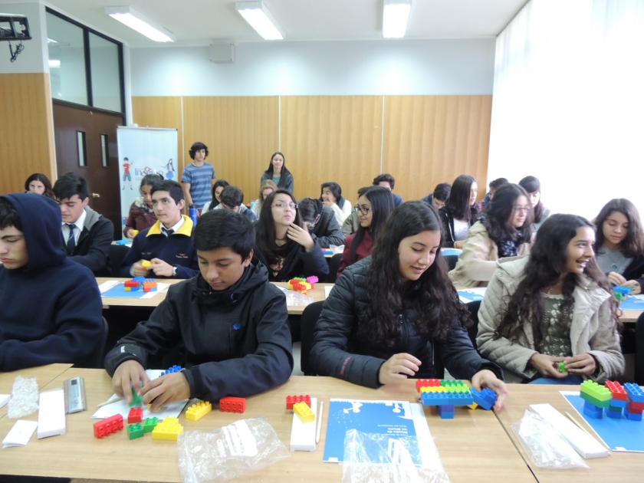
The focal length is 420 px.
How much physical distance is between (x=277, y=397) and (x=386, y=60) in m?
7.16

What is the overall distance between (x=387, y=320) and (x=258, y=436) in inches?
27.0

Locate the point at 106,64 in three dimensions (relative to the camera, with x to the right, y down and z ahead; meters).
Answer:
(-3.85, -3.17, 7.55)

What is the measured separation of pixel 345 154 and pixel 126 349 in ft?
21.9

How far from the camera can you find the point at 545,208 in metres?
4.76

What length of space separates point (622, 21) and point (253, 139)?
5.83 meters

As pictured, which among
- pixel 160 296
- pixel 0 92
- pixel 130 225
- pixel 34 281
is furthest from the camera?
pixel 0 92

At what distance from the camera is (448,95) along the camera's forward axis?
7.38 m

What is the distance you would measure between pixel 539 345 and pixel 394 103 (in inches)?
246

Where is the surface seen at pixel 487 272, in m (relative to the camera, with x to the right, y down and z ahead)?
(1.14, 0.21, 2.91)

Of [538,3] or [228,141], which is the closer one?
[538,3]

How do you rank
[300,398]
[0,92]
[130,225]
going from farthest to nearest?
1. [0,92]
2. [130,225]
3. [300,398]

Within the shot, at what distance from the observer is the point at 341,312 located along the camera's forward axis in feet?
5.68

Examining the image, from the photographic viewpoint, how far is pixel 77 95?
6836 millimetres

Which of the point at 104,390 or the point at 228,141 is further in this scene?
the point at 228,141

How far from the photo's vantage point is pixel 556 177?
15.1 feet

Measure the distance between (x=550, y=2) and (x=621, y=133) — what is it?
224 cm

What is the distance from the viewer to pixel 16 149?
6152 millimetres

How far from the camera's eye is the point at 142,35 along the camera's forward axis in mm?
7391

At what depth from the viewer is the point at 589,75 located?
3.89 metres

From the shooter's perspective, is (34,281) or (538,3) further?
(538,3)

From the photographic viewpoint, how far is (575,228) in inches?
76.0

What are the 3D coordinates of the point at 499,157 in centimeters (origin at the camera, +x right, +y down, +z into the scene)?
(283, -134, 674)
